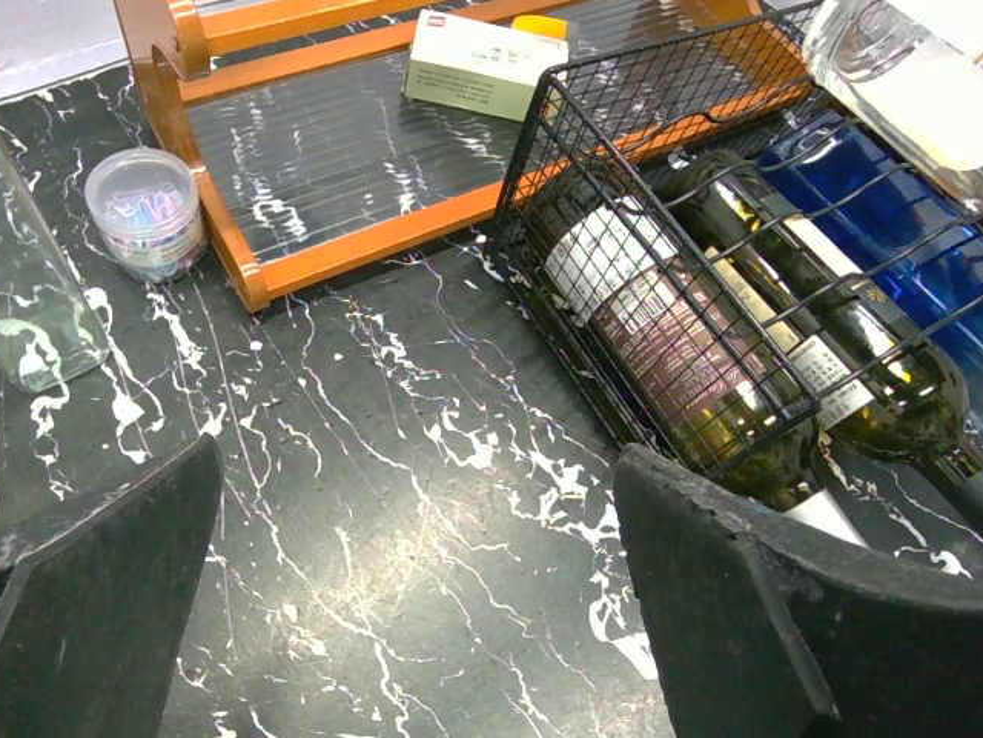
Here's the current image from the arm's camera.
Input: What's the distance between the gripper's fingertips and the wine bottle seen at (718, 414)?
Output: 24.9 cm.
